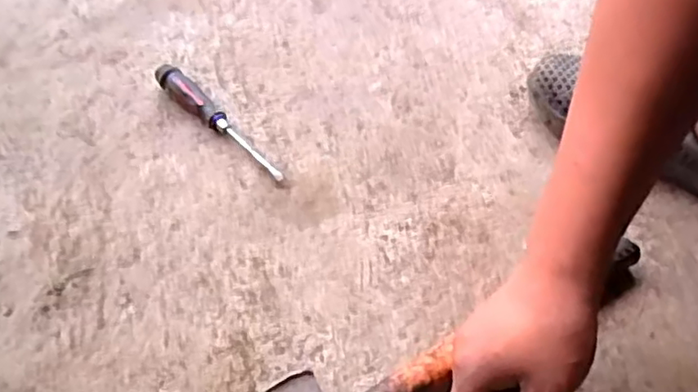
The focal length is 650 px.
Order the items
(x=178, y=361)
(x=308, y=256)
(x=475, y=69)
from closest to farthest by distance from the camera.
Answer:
(x=178, y=361)
(x=308, y=256)
(x=475, y=69)

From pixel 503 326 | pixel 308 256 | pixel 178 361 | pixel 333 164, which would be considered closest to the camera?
pixel 503 326

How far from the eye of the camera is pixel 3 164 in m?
0.608

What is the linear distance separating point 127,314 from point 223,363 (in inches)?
3.58

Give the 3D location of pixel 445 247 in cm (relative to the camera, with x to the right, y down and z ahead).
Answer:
(8.3, 4.4, 56.0)

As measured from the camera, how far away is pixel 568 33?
739 mm

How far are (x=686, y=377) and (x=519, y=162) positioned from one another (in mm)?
232

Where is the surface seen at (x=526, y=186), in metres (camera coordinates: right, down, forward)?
(0.165, -0.009, 0.603)

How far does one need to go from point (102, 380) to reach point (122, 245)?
11.8 cm

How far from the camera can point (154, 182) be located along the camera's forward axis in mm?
598

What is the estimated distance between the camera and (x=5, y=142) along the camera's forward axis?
62.5cm

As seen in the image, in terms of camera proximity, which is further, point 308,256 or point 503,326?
point 308,256

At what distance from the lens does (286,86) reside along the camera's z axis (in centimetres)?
67.2

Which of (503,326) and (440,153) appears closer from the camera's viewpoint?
(503,326)

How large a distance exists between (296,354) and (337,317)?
44 millimetres

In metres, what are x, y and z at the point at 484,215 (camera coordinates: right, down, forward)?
(0.121, 0.017, 0.582)

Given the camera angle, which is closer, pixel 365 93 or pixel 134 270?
pixel 134 270

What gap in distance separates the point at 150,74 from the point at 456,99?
318 millimetres

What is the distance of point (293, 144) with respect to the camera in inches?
24.70

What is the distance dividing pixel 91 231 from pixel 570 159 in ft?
1.307

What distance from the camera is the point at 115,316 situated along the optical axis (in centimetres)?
52.0

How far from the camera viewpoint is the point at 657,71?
0.367m

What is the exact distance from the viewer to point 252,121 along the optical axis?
64.3 centimetres
